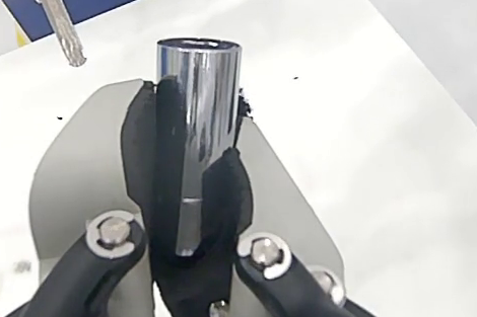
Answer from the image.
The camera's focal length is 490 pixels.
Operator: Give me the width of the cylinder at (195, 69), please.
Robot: 17 millimeters
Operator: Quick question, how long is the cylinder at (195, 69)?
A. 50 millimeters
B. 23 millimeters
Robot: A
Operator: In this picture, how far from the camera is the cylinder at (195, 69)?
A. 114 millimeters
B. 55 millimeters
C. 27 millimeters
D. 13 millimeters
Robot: A
